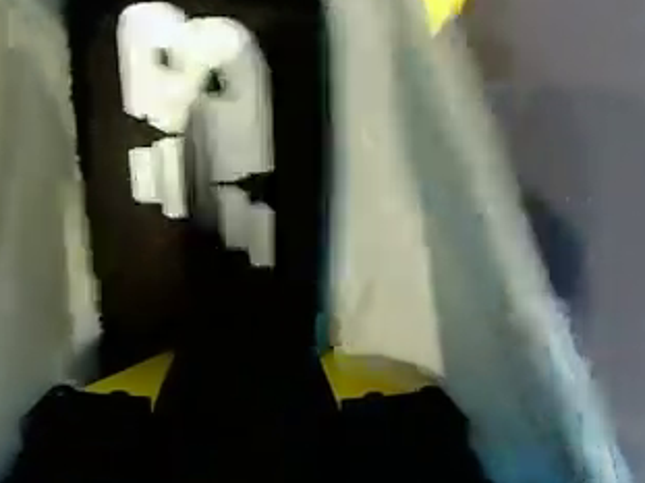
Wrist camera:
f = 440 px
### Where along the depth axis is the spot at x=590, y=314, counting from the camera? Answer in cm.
13.7 cm

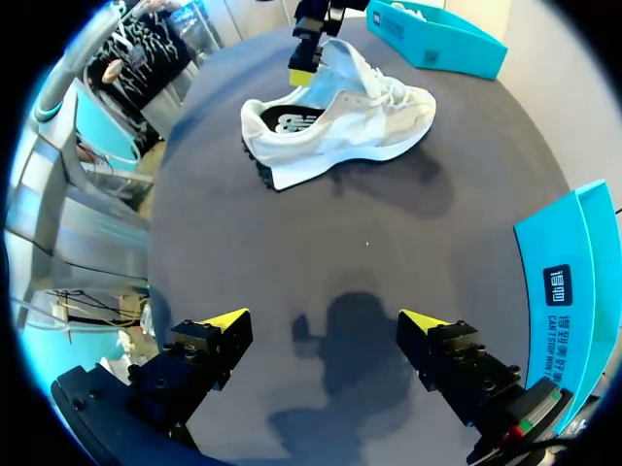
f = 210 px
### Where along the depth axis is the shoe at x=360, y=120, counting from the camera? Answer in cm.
20.5 cm

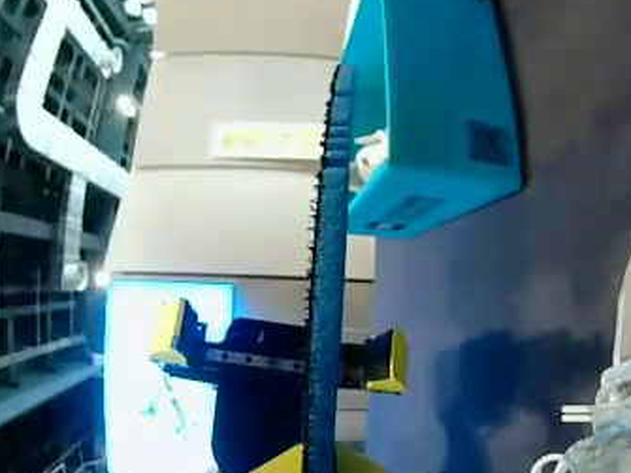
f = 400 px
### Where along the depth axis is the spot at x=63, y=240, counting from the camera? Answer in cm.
551.7 cm

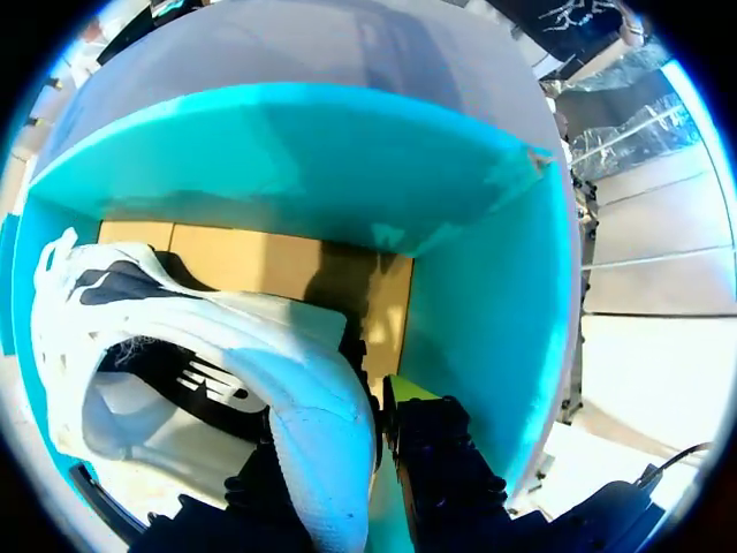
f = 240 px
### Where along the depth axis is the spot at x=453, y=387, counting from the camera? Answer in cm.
9.7 cm

